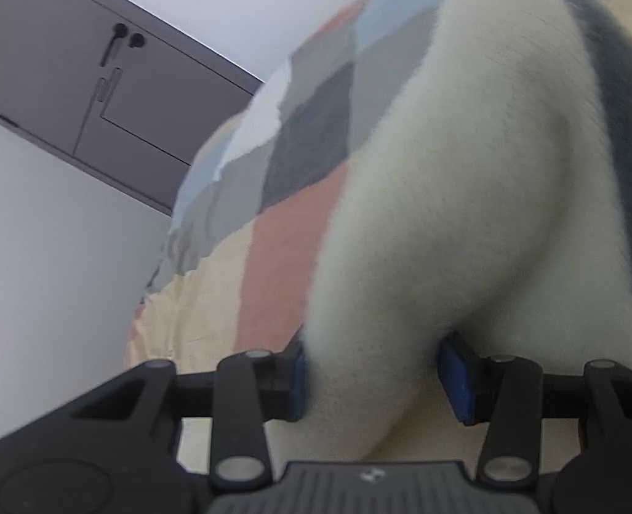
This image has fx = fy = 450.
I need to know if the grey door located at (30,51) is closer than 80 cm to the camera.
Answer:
no
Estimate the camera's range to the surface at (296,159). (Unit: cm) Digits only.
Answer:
55.2
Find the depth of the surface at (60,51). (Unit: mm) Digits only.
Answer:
1274
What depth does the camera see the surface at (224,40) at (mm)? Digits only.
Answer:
1204
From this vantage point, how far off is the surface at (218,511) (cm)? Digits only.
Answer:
5.1
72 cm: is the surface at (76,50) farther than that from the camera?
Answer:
yes
